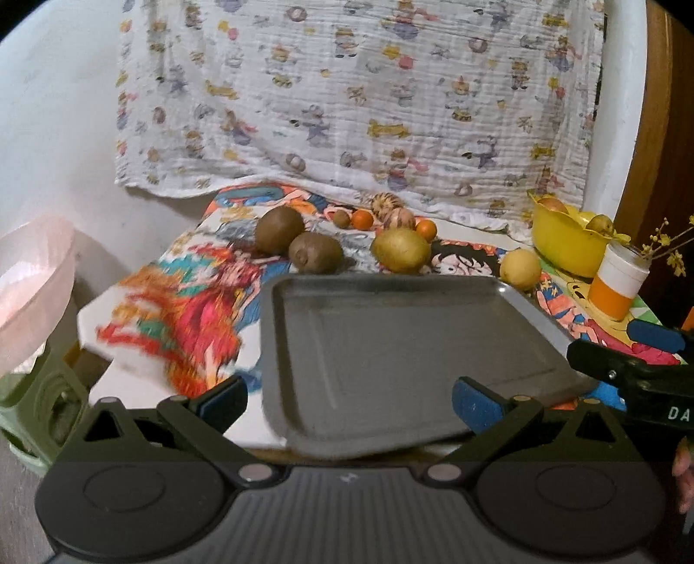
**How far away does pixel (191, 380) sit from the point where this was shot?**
Roughly 20.8cm from the viewpoint.

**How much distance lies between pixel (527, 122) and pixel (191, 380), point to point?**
64.1cm

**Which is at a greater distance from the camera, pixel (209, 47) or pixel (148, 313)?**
Pixel (209, 47) is further away.

